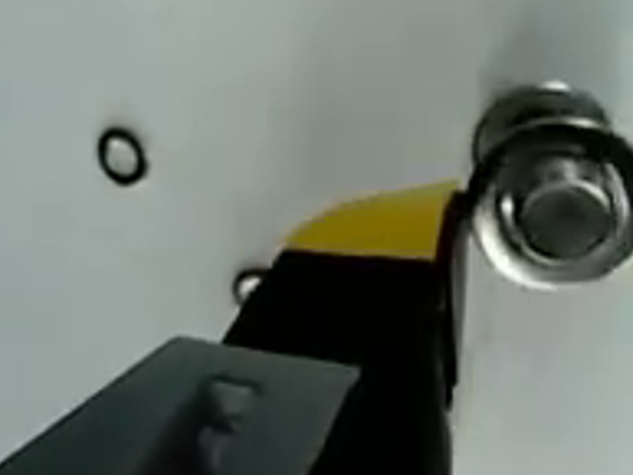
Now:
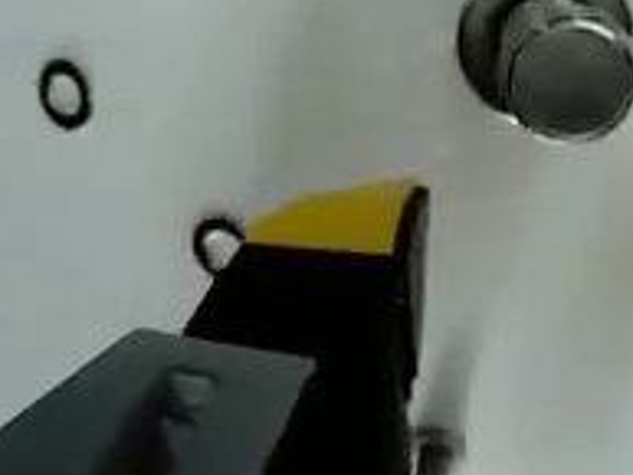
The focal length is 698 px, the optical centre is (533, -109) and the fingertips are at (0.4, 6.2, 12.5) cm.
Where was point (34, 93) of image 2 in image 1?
[92, 155]
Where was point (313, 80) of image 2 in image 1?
[347, 161]
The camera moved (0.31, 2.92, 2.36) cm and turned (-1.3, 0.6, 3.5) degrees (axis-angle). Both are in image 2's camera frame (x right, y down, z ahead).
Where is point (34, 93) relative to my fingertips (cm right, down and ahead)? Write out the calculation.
In image 1: (92, 155)
Lens distortion: too large to triangulate
Depth by eye ≈ 14.5 cm
Right of the camera ≈ -13.3 cm
Down from the camera ≈ 5.4 cm
Offset = (right, down, depth) − fingertips = (-13.3, 5.4, 14.5) − (0.4, 6.2, 12.5) = (-13.7, -0.8, 2.0) cm
Between the fingers? no
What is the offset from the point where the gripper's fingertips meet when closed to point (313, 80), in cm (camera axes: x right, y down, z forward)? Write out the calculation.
In image 1: (347, 161)
Lens distortion: too large to triangulate
Depth by eye ≈ 14.9 cm
Right of the camera ≈ -5.0 cm
Down from the camera ≈ 4.3 cm
Offset = (right, down, depth) − fingertips = (-5.0, 4.3, 14.9) − (0.4, 6.2, 12.5) = (-5.4, -1.9, 2.4) cm
Between the fingers? no
